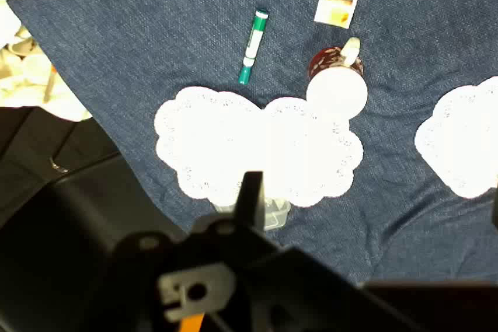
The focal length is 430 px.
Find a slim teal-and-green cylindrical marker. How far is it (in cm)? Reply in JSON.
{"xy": [261, 16], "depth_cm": 68.4}
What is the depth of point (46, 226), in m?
1.057
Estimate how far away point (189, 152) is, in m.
0.837
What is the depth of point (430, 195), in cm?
88.3
